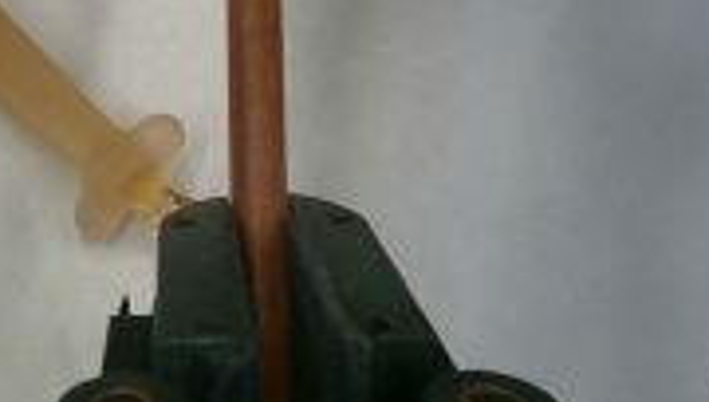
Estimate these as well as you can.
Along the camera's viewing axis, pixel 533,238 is 17.6 cm out.
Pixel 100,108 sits 16.1 cm from the camera.
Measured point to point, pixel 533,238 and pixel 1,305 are 10.3 cm apart.
